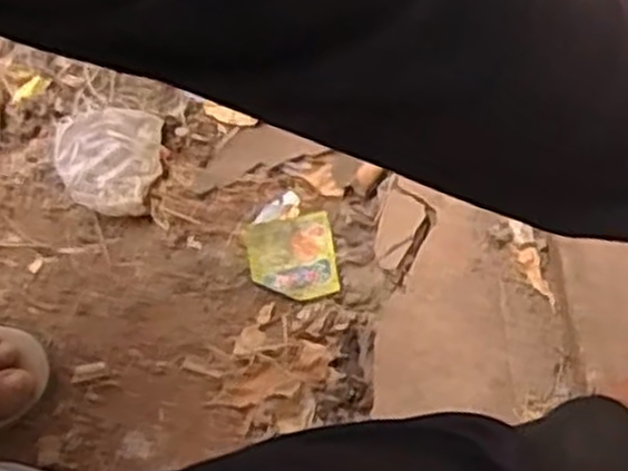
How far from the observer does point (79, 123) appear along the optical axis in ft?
2.888

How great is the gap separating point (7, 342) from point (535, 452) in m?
0.531

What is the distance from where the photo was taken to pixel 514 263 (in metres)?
0.696

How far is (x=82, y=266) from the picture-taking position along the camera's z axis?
81.9cm

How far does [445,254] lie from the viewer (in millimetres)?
714

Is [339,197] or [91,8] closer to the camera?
[91,8]

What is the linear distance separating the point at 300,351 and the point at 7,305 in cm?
27.5

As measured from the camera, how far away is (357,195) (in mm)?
786

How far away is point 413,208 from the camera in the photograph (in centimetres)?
74.7

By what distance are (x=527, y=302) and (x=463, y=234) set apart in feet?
0.261

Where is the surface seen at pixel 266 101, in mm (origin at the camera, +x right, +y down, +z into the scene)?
(-16, -46, 310)

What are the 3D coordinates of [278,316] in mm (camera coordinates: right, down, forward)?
(-30, 70, 758)

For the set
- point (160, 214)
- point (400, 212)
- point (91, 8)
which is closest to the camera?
point (91, 8)

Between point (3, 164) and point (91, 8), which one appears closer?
point (91, 8)

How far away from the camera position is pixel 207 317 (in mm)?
770

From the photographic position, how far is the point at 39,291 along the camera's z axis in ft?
2.659

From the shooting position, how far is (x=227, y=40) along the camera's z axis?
266 millimetres

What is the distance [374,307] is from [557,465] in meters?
0.375

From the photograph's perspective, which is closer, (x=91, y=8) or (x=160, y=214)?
(x=91, y=8)

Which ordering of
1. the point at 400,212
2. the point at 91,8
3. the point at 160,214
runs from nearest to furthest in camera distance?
the point at 91,8
the point at 400,212
the point at 160,214

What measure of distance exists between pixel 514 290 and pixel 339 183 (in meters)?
0.196

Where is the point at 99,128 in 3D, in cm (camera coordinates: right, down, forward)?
(-20.4, -10.1, 86.3)

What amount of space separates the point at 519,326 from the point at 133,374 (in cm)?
32.3
